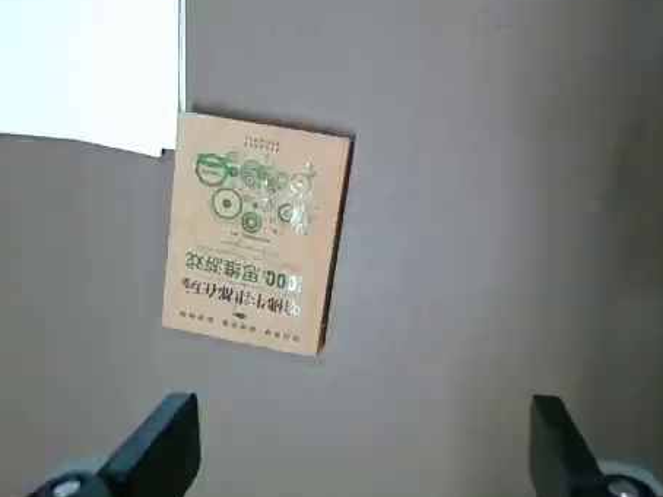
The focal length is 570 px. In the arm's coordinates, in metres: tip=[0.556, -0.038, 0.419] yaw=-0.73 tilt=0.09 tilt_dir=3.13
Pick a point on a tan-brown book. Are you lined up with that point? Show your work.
Tan-brown book: pixel (257, 189)
Going straight down, the gripper lands at: (424, 194)
Offset right in the image ≈ -0.166 m
Offset up in the image ≈ 0.007 m
Image right, in the arm's axes = (cos(yaw), sin(yaw)) = (cos(-0.73), sin(-0.73)) = (0.745, -0.667)
Image up, in the arm's axes = (-sin(yaw), cos(yaw)) = (0.667, 0.745)
Move = offset right * image right + offset up * image up = -0.166 * (0.745, -0.667) + 0.007 * (0.667, 0.745) = (-0.119, 0.116) m
Target = tip + move = (0.556, -0.038) + (-0.119, 0.116) = (0.437, 0.078) m
Length of the move = sqrt((-0.119)^2 + 0.116^2) = 0.166 m
Lined up (within 0.02 m)? 0.166 >= 0.02, so no
